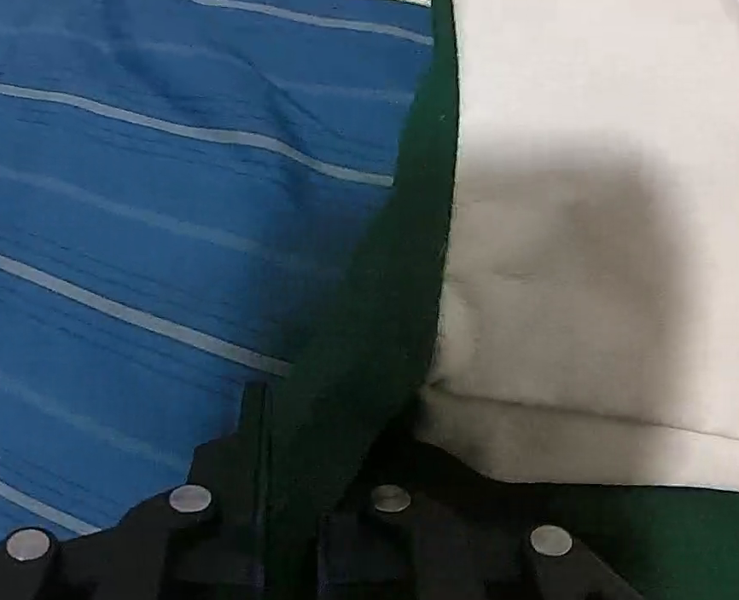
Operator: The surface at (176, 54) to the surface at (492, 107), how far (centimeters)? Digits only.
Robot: 10.7
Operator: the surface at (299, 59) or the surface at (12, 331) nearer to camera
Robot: surface at (12, 331)
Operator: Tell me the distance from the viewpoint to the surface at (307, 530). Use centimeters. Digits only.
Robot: 8.6
